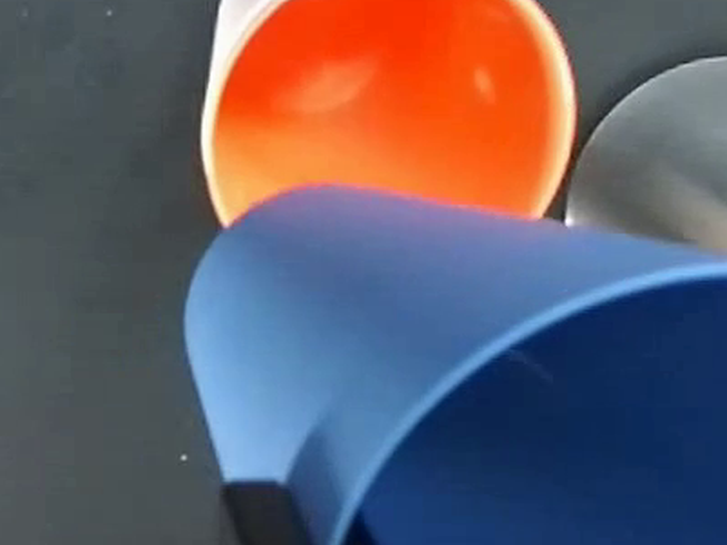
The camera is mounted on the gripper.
pixel (691, 350) range from camera = 23.2cm
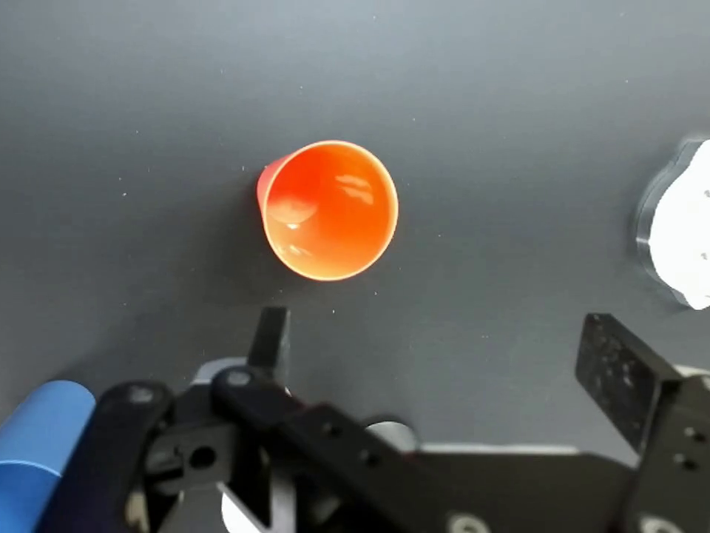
pixel (171, 378) range from camera = 49.5cm
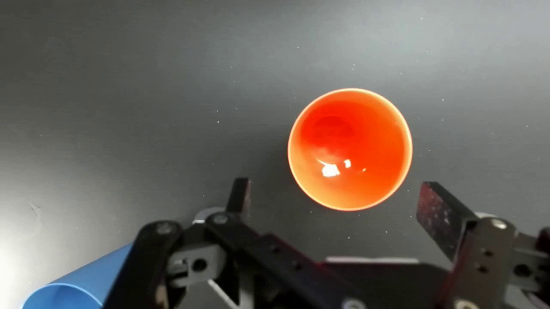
pixel (185, 238) range from camera = 11.2cm
